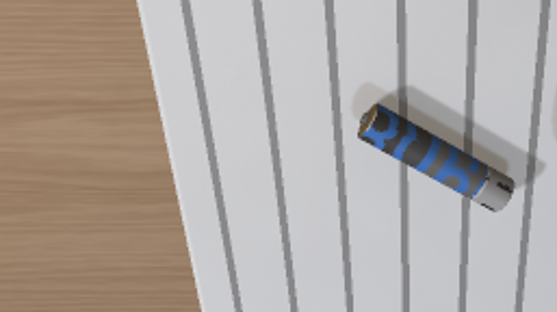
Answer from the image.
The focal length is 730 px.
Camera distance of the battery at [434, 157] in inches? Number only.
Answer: 7.3
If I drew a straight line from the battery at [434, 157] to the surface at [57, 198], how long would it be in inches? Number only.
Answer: 43.7
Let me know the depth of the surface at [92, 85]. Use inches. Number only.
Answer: 43.8
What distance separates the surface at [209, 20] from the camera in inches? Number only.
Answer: 7.4
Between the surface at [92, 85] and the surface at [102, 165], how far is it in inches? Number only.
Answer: 5.3
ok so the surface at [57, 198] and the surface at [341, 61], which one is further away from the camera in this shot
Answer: surface at [57, 198]
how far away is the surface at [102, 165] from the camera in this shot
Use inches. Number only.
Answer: 46.5
